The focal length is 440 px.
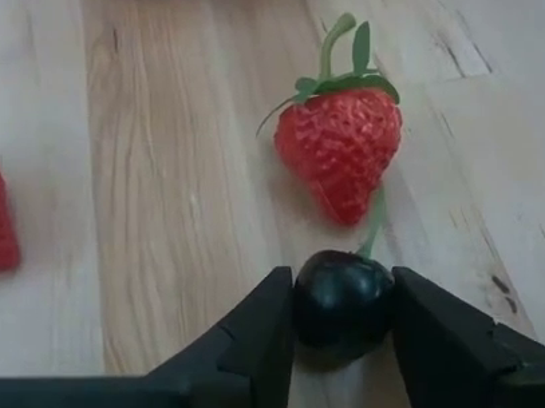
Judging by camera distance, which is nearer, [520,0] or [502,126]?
[502,126]

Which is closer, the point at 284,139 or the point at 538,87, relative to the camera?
the point at 284,139

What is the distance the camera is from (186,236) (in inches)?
4.70

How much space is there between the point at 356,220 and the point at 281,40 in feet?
0.229

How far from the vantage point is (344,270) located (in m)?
0.097

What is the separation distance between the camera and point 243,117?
135mm

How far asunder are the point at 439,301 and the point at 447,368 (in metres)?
0.015

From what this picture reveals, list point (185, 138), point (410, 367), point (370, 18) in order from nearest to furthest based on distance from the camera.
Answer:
point (410, 367)
point (185, 138)
point (370, 18)

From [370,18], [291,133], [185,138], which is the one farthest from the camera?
[370,18]

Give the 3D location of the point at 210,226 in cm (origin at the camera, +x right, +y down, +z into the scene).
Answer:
(-1.7, 0.6, 12.0)

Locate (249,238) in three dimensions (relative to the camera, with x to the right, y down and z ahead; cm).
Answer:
(-0.6, 0.9, 11.9)

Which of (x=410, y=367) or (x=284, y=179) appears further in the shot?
(x=284, y=179)

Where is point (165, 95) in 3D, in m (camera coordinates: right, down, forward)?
(-0.033, -0.034, 0.139)

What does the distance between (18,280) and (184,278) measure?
0.139 ft

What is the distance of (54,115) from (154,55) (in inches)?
1.44

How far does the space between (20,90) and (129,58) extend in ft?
0.112

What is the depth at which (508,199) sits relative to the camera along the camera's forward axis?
12.3 cm

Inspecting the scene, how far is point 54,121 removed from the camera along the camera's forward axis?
0.444 feet

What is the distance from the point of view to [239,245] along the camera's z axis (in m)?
0.118

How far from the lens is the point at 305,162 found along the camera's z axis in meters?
0.109

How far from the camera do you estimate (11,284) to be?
0.115 m

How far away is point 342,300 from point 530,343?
39 mm

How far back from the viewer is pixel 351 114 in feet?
0.333
